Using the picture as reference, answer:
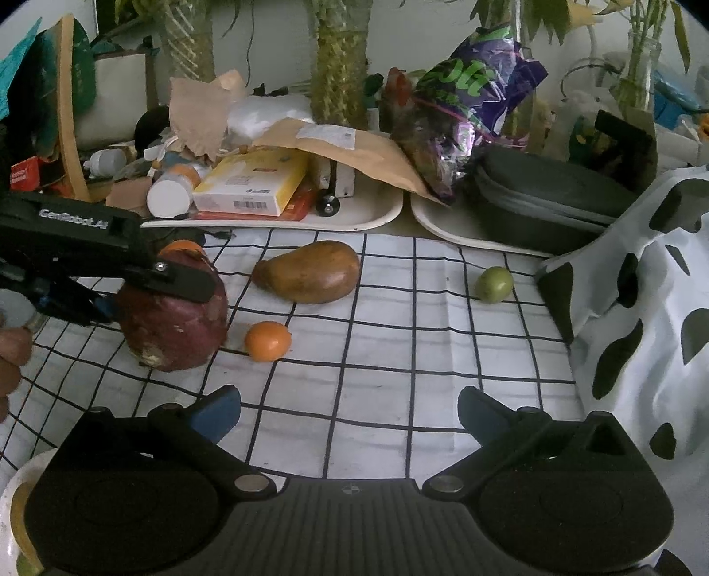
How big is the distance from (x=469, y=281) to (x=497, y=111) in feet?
0.62

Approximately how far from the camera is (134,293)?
160mm

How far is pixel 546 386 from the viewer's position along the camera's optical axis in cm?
20.3

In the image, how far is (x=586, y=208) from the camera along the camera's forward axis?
9.22 inches

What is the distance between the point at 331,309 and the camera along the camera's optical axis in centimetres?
25.5

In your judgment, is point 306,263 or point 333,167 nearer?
point 306,263

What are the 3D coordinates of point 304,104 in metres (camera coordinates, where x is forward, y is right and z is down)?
(0.397, -0.066, -0.284)

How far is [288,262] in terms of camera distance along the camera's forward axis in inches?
9.59

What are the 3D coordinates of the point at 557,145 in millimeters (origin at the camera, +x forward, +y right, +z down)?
(372, 301, -238)

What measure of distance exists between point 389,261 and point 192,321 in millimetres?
178

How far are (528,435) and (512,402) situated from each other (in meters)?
0.14

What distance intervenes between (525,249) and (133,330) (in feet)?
1.06

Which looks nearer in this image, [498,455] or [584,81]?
[498,455]

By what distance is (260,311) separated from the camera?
25.3cm

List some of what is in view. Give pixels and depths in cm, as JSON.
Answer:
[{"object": "black grid", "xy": [390, 354], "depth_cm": 22.7}, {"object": "sweet potato", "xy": [173, 328], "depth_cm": 17.1}, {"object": "small smooth orange citrus", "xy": [268, 340], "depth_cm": 21.2}, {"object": "small green round fruit", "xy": [494, 283], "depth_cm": 24.5}, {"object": "brownish oblong mango", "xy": [309, 271], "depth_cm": 24.0}]

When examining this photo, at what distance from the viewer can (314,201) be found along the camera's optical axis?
1.146 ft

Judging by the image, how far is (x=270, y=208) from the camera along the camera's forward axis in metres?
0.33

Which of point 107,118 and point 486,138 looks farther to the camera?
point 107,118
